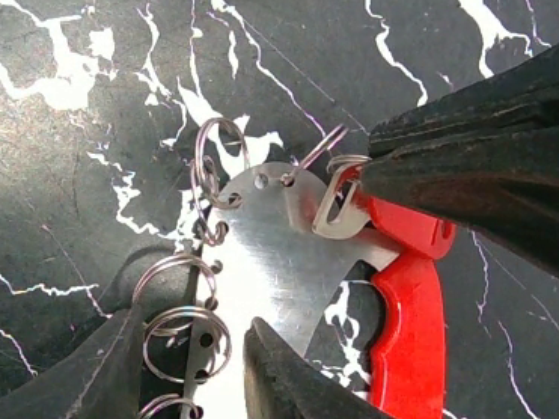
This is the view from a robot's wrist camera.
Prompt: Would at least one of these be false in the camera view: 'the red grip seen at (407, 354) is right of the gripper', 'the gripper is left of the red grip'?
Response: no

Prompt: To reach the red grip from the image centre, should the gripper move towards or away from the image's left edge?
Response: away from

